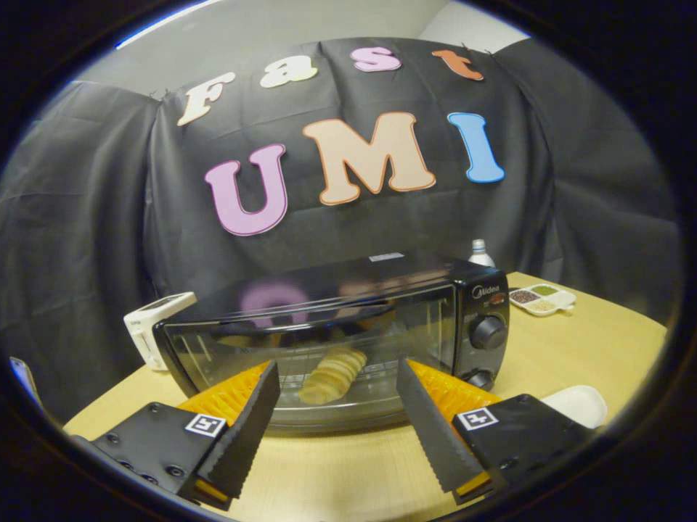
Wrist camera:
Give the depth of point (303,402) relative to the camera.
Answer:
The distance from the camera to point (303,402) comes out to 18.9 centimeters.
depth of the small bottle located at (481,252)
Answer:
From where the picture was taken, the small bottle located at (481,252) is about 42.6 centimeters away.
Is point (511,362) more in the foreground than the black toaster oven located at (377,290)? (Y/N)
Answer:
N
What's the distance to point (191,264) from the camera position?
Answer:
Measured from the camera, point (191,264) is 71.0 centimeters away.
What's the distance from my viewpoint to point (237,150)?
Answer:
The range from the camera to point (237,150) is 64.9 centimeters.
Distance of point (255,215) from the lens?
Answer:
The picture puts point (255,215) at a depth of 67.1 centimeters.
